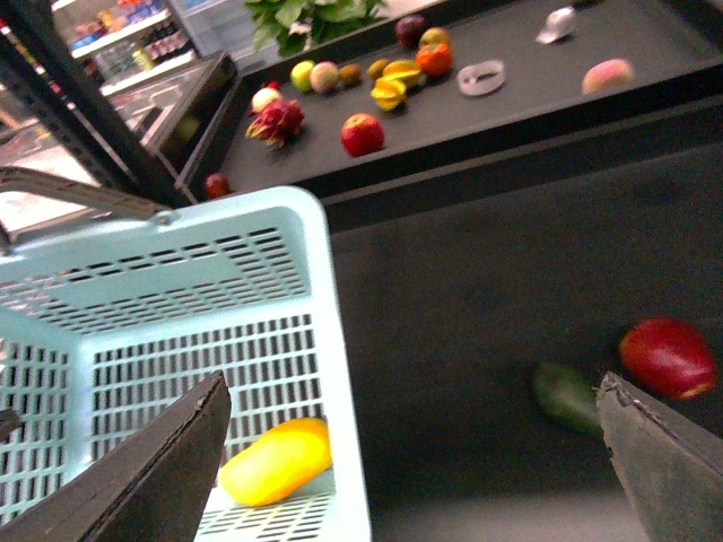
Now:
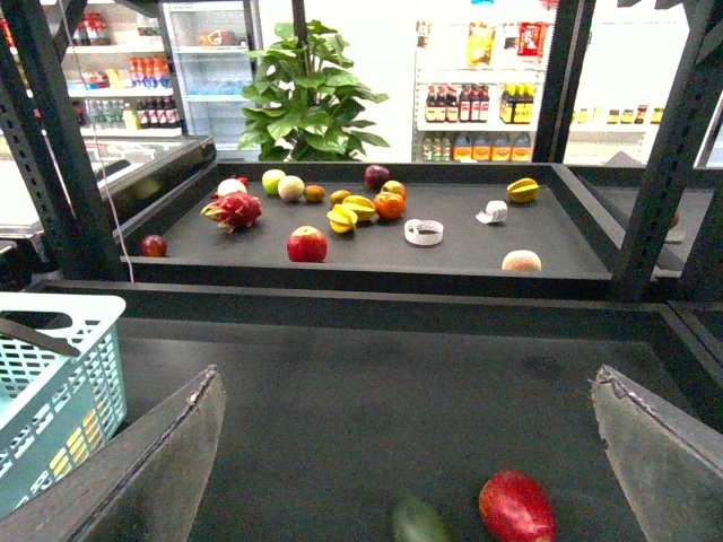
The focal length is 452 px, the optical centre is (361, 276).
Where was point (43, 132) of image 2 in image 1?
[70, 106]
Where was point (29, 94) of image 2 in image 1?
[40, 71]
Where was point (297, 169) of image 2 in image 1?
[324, 53]
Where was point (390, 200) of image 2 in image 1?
[433, 53]
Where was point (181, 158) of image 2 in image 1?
[206, 84]
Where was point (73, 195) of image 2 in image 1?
[128, 162]
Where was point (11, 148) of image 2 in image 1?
[55, 136]
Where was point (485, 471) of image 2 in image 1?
[617, 320]
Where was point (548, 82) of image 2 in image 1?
out of view
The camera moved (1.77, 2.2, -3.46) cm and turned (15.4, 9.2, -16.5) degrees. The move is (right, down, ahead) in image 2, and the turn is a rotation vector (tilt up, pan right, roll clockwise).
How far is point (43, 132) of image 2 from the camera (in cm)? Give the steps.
Same point in image 1: (70, 106)
Lens distortion: small
With the camera's turn undone = (70, 106) rotated by (-15.4, -9.2, 16.5) degrees = (36, 137)
Parallax in x = 36 - 43 = -7 px, too small to triangulate
Depth ≈ 80.3 cm
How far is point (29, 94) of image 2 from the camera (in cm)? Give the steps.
Same point in image 1: (40, 71)
Lens distortion: small
With the camera's turn undone = (40, 71) rotated by (-15.4, -9.2, 16.5) degrees = (21, 97)
Parallax in x = 21 - 29 = -8 px, too small to triangulate
Depth ≈ 77.3 cm
